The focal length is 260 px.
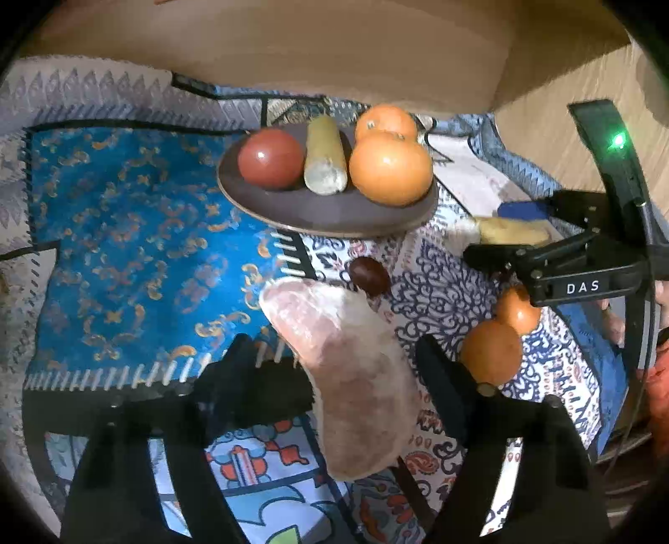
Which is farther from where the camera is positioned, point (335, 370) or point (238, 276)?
point (238, 276)

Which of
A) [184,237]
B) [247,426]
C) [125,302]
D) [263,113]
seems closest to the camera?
[247,426]

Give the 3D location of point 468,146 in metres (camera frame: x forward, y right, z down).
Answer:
(0.363, 0.232, -0.213)

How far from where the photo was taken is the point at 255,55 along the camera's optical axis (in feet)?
0.688

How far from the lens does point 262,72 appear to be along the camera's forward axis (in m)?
0.232

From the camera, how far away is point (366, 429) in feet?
0.321

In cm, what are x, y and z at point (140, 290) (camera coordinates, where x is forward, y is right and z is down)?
(13.2, -12.7, 1.3)

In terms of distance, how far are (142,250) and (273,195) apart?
11.1 cm

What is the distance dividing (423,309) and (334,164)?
0.118 m

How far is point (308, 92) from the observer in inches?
10.65

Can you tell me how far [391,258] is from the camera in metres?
0.176

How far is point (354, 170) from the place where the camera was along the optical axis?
7.27 inches

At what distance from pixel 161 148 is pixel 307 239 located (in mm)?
168

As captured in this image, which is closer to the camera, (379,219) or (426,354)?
(426,354)

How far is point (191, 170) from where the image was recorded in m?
0.216

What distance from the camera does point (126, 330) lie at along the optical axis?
112 mm

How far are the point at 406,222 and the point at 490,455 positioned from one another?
151mm

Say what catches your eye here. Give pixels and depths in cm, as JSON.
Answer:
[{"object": "red tomato", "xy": [271, 157], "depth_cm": 16.5}, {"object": "pale pink sweet potato", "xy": [356, 377], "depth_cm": 11.1}, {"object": "dark chestnut", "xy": [369, 276], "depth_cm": 14.9}, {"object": "brown plate", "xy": [326, 214], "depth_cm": 18.7}]
